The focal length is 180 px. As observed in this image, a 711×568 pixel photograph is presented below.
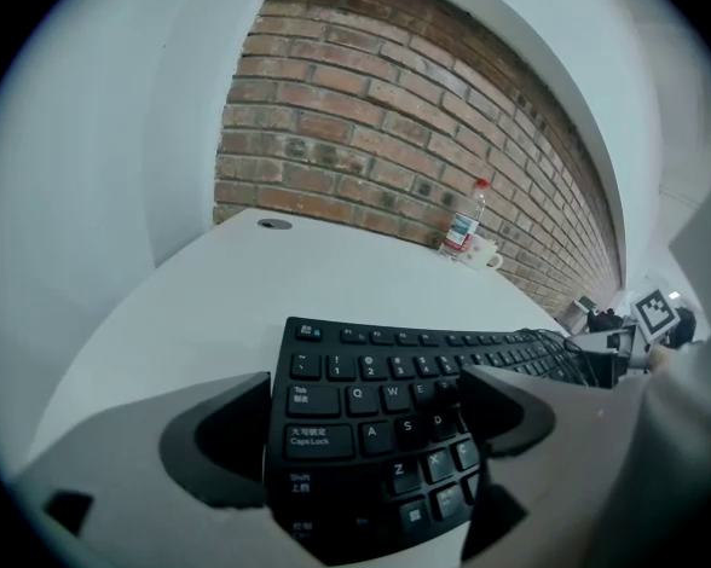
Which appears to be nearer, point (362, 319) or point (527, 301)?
point (362, 319)

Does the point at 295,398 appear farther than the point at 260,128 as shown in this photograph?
No

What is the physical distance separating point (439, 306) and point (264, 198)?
0.426 meters

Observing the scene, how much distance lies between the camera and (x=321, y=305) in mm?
183

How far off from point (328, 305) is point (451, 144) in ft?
1.605

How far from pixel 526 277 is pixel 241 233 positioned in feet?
3.434

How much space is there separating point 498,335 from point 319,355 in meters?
0.162

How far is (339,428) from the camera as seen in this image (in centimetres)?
7.5

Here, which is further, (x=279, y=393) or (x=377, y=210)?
(x=377, y=210)

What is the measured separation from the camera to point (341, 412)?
8.3 cm

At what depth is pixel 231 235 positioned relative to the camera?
0.837ft

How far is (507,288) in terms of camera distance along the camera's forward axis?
0.428 metres

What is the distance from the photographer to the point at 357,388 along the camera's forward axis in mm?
93

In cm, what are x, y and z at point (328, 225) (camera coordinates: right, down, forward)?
(-6.3, -13.5, 40.9)

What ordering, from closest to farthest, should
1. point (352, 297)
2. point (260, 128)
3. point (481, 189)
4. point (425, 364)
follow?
point (425, 364) < point (352, 297) < point (260, 128) < point (481, 189)

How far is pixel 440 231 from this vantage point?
0.486m

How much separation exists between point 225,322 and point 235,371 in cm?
4.8

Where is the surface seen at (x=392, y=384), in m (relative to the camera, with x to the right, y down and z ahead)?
(0.021, 0.059, 0.097)

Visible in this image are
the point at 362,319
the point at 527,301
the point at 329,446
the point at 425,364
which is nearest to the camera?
the point at 329,446

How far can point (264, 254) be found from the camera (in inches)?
9.19

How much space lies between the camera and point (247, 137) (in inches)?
11.85

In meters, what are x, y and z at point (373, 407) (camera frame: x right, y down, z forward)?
(0.009, 0.066, 0.086)

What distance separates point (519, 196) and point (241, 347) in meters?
0.782
